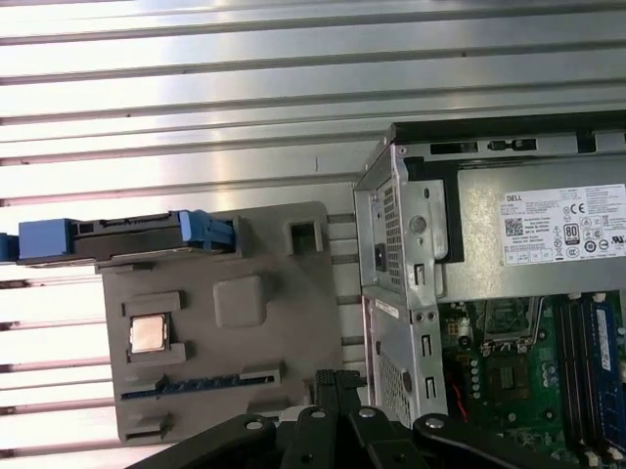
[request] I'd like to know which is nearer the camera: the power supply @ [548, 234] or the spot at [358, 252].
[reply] power supply @ [548, 234]
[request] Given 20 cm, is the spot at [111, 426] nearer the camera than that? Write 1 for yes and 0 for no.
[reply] 0
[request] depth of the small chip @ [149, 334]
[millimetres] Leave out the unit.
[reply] 355
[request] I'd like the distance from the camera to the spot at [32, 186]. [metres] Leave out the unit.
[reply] 0.376
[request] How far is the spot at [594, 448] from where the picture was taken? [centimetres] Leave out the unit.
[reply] 34.7
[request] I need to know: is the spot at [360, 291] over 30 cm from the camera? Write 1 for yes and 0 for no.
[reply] 1
